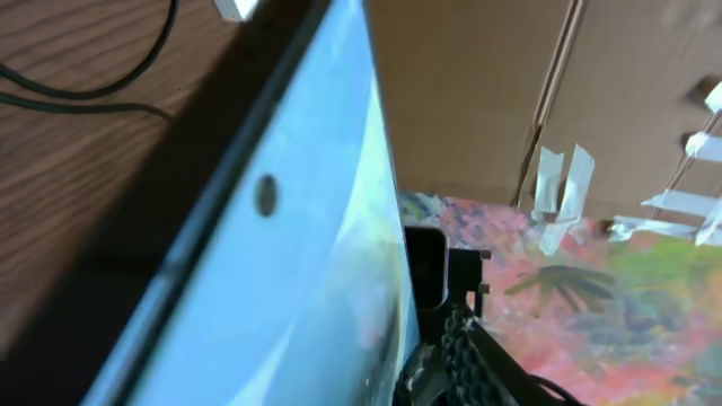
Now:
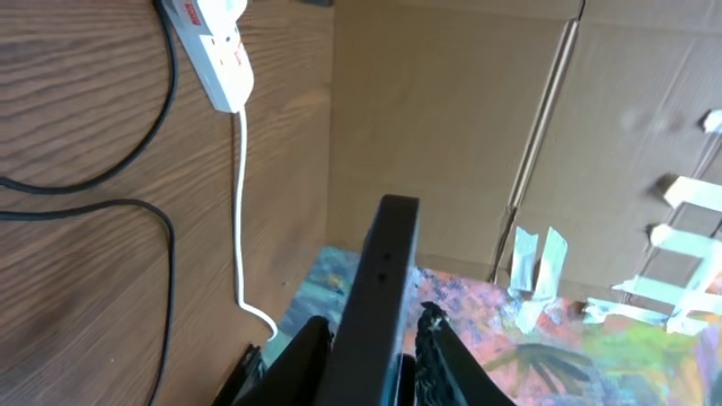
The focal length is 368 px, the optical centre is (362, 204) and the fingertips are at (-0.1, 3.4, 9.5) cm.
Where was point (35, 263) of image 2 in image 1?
[66, 172]
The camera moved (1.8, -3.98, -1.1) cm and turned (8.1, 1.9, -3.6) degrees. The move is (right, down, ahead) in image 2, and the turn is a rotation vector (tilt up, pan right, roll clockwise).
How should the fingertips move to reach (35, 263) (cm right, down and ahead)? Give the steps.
In image 1: (66, 172)
Lens distortion: small
Corrected for the turn = (66, 172) rotated by (-8.1, -1.9, 3.6) degrees = (48, 205)
Parallax in y = 205 - 263 = -58 px
Pixels from centre = 205 - 204 = 1 px
Depth = (focal length * move down - pixels from centre * move ahead) / parallax = (368 * (-3.98) - 1 * (-1.1)) / (-58) = (-1464.64 - (-1.1)) / (-58) = -1463.54 / (-58) = 25.2 cm
Right of the camera ≈ -22.7 cm
Down from the camera ≈ 4.1 cm
From the fingertips = (right, down, depth) - fingertips = (-22.7, 4.1, 25.2) - (-0.1, 3.4, 9.5) = (-22.6, 0.7, 15.7) cm
Would the fingertips close on that exact spot? no
